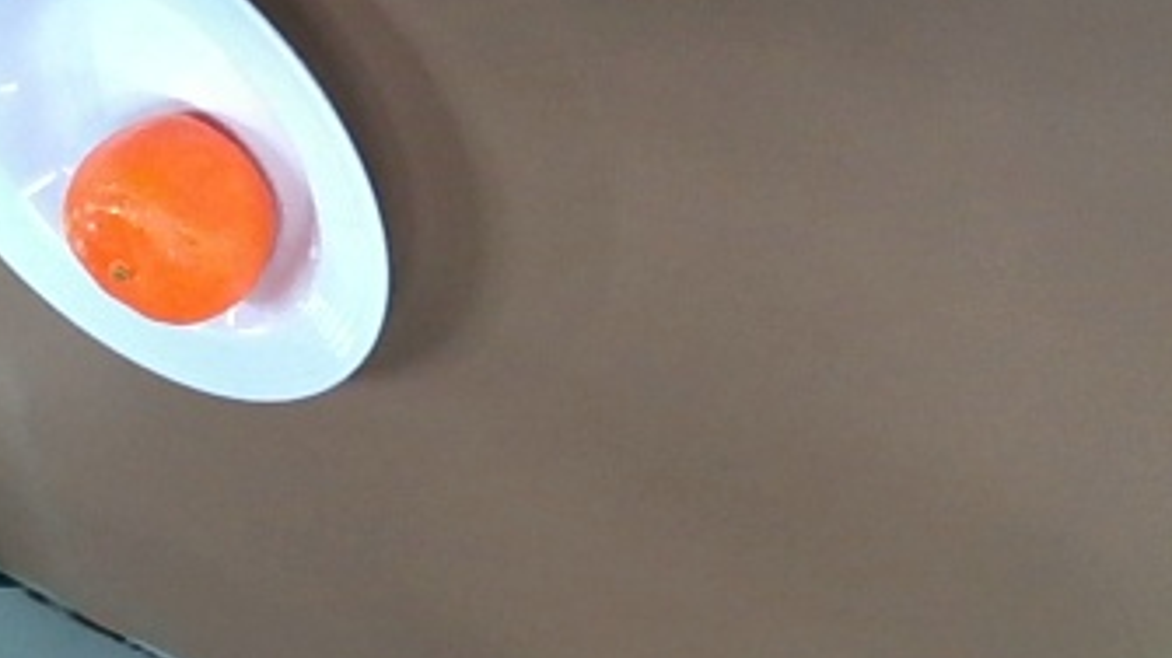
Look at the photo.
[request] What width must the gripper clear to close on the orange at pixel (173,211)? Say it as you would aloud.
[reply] Seven centimetres.
